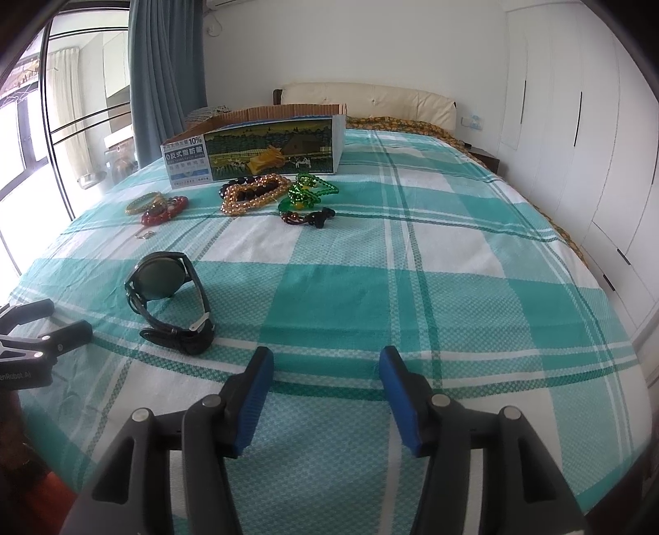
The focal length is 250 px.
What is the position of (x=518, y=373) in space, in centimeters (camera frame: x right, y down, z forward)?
(11.2, 5.1, 10.8)

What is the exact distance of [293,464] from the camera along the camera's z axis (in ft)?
0.286

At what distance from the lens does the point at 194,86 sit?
68.04 inches

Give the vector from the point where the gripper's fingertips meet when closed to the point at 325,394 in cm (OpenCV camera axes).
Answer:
(0.0, 1.6, -1.7)

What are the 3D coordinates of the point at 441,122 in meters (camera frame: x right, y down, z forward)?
(1.109, -1.544, 1.844)

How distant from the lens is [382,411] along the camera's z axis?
0.342 ft

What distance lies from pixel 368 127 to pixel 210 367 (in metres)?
2.203

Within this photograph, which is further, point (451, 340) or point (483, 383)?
point (451, 340)

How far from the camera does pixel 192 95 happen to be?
1.776 m

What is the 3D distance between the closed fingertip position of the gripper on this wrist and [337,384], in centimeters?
1.9

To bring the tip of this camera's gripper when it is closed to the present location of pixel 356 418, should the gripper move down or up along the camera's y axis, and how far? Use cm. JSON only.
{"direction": "down", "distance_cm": 2.4}

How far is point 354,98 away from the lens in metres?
1.810

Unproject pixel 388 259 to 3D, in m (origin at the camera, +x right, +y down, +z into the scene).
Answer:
(0.048, -0.019, 0.186)

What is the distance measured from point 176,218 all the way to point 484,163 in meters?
2.634

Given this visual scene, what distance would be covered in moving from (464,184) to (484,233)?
0.154 meters

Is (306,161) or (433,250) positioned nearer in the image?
(433,250)

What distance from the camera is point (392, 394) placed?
0.308ft

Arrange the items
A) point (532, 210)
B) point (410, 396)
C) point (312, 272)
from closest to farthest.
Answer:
point (410, 396), point (312, 272), point (532, 210)

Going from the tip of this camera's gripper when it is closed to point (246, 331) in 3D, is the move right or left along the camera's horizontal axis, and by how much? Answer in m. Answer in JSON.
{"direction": "left", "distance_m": 0.047}

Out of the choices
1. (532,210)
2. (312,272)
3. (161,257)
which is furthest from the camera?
(532,210)

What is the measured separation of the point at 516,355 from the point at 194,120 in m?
2.699

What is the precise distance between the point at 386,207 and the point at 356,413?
21.2cm

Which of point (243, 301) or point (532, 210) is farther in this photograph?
point (532, 210)

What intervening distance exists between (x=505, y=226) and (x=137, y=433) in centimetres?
33.9

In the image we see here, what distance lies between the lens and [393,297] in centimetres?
15.8

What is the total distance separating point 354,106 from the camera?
6.064 feet

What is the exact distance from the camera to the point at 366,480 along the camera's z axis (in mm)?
81
